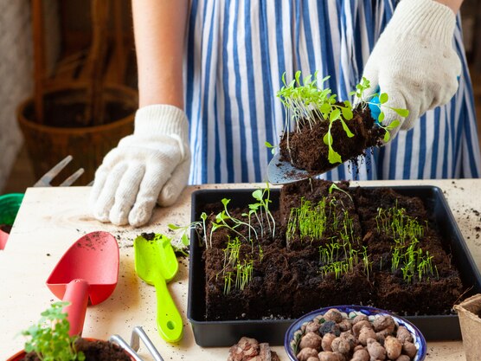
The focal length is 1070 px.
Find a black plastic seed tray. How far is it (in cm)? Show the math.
Pixel: (281, 326)
Endpoints: (188, 293), (473, 261)
Size in the image = √((473 − 188)² + (293 − 261)²) = 287 px
Actual size ≈ 34.5 cm
Depth = focal length × actual size / size in the image = 1070 × 34.5 / 287 = 128.6 cm
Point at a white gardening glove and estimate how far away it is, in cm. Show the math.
Pixel: (144, 168)
Endpoints: (108, 221), (182, 111)
Size in the image = √((182 − 108)² + (221 − 111)²) = 133 px
Actual size ≈ 18.7 cm
Depth = focal length × actual size / size in the image = 1070 × 18.7 / 133 = 150.4 cm
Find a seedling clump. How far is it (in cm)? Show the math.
Pixel: (328, 109)
Endpoints: (283, 104), (406, 116)
Size in the image = √((406 − 283)² + (116 − 104)²) = 124 px
Actual size ≈ 16.0 cm
Depth = focal length × actual size / size in the image = 1070 × 16.0 / 124 = 138.1 cm
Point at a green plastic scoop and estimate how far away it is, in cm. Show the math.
Pixel: (158, 276)
Endpoints: (150, 237), (174, 341)
Size in the image = √((174 − 150)² + (341 − 237)²) = 107 px
Actual size ≈ 13.6 cm
Depth = focal length × actual size / size in the image = 1070 × 13.6 / 107 = 136.0 cm
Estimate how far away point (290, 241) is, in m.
1.33
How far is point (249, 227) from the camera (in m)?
1.38
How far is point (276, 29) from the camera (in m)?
1.63
